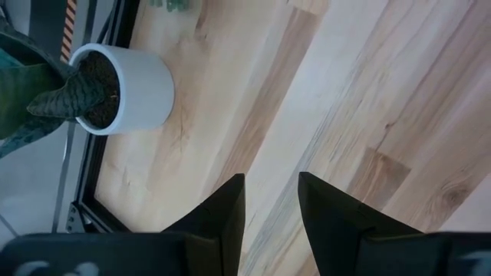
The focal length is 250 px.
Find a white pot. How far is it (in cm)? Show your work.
Pixel: (142, 70)
Edge pixels: (118, 47), (129, 131)
Span in the image = √((129 − 118)² + (131 − 47)²) = 85 px
True span ≈ 9.2 cm
Distance = focal length × true span ÷ span in the image = 250 × 9.2 ÷ 85 = 27.1 cm
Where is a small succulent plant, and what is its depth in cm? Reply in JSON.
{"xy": [48, 94], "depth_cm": 19.3}
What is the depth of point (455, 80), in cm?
19.2
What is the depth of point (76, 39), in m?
1.650
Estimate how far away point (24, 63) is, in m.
0.200
